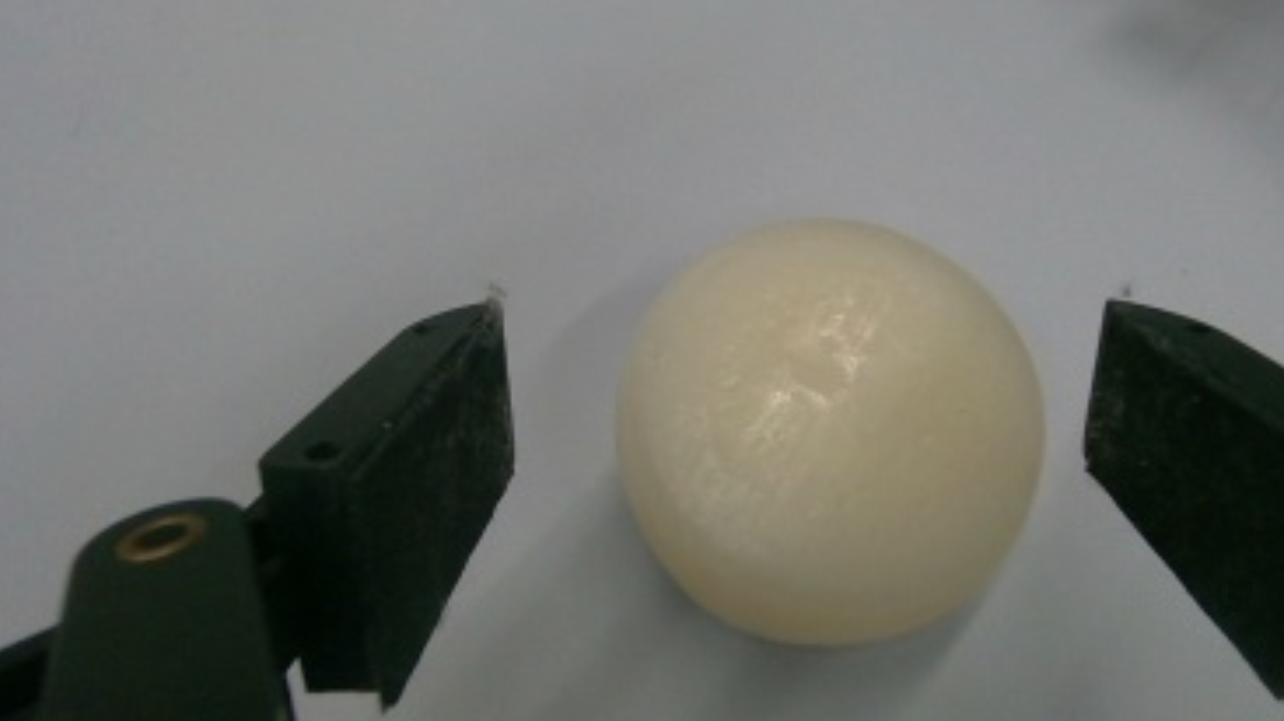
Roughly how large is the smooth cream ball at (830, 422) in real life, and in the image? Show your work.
Physical size ≈ 6.4 cm
Opposite edges: (830, 222), (830, 642)
Size in the image = 642 − 222 = 420 px
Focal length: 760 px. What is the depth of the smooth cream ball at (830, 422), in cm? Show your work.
Depth = focal length × physical size ÷ size in the image = 760 × 6.4 ÷ 420 = 11.6 cm
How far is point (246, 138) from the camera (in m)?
0.17
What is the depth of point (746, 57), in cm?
19.2
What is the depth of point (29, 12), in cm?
19.4
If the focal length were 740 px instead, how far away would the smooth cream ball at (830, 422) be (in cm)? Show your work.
Depth = focal length × physical size ÷ size in the image = 740 × 6.4 ÷ 420 = 11.3 cm
